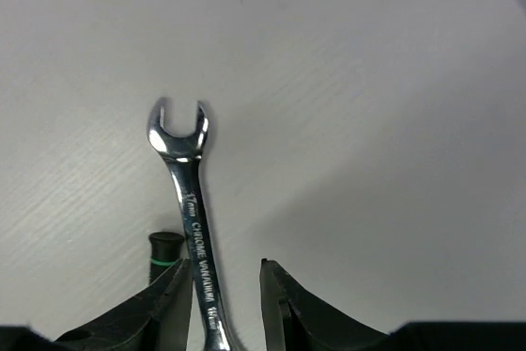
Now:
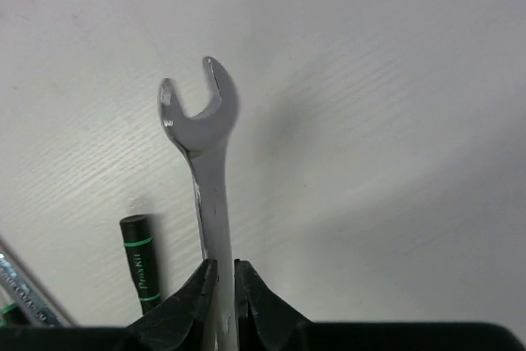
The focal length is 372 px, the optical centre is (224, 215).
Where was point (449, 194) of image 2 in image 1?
[370, 184]
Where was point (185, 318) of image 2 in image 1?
on the gripper
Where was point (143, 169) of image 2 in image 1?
[75, 201]
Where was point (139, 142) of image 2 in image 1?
[67, 174]
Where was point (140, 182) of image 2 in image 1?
[74, 213]
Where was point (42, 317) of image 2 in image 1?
out of view
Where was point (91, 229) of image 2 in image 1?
[32, 268]
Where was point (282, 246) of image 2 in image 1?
[223, 256]
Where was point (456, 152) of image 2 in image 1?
[370, 144]
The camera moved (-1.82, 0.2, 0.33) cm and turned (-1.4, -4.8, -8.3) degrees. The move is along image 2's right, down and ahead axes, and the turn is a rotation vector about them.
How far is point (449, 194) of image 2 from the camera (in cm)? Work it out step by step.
In image 1: (370, 184)
Lens distortion: small
Without the rotation = (370, 184) rotated by (1.4, 4.8, 8.3) degrees = (411, 198)
Shift in x = 411 - 449 = -38 px
Pixels from centre = 411 - 224 = 187 px
Depth = (focal length × move right - pixels from centre × move ahead) / shift = (372 × (-1.82) - 187 × 0.33) / (-38) = (-677.04 - 61.71) / (-38) = -738.75 / (-38) = 19.4 cm
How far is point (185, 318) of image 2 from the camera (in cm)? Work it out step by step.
In image 1: it moves with the camera, so can't triangulate
Depth by eye ≈ 8.6 cm
